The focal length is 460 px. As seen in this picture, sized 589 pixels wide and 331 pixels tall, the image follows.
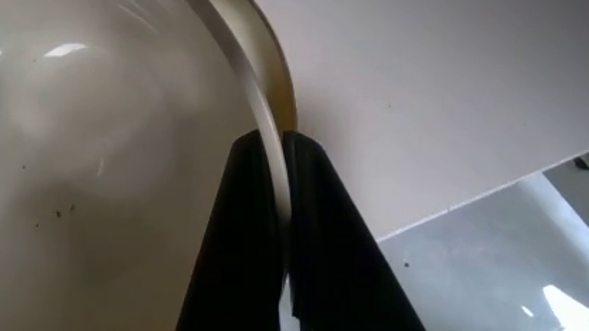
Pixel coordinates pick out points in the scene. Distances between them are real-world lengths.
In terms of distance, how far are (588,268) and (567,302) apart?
4.4 centimetres

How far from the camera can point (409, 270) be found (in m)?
0.583

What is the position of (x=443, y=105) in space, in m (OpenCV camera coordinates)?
(0.055, -0.023, 0.180)

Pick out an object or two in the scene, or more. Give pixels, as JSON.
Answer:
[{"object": "bowl", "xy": [3, 159]}]

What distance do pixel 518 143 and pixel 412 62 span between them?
47 mm

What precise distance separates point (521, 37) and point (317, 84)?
74mm

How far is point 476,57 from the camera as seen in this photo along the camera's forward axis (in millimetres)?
178

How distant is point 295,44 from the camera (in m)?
0.185

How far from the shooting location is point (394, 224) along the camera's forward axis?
0.182 metres

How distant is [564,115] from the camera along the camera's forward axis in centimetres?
17.3

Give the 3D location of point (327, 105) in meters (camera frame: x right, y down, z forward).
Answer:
(0.012, -0.024, 0.185)

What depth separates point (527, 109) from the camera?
17.5cm

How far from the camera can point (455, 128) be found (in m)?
0.179

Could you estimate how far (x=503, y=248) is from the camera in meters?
0.563

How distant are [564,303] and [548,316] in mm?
22
